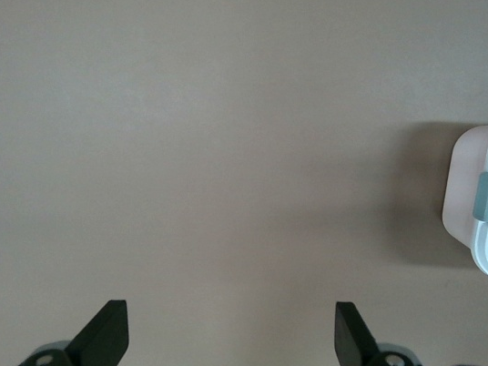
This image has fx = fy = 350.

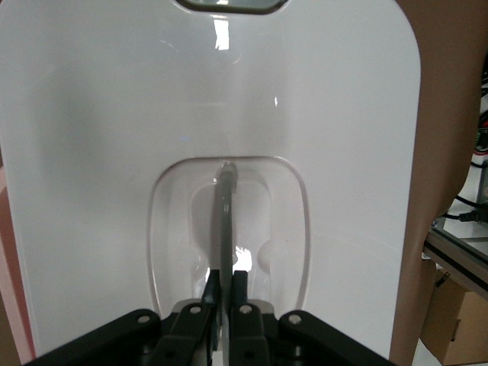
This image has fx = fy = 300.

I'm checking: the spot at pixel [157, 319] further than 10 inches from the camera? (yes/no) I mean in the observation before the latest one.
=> yes
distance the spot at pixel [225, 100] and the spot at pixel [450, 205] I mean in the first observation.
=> approximately 16.3 inches
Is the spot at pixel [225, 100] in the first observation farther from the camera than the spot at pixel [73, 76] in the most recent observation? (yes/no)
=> yes
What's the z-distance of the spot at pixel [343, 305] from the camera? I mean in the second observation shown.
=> approximately 7.4 inches
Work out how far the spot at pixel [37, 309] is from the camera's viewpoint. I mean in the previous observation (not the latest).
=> approximately 26.0 inches
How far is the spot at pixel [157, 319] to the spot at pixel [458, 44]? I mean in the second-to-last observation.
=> approximately 27.9 inches
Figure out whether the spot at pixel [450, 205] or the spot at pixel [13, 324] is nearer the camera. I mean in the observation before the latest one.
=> the spot at pixel [450, 205]
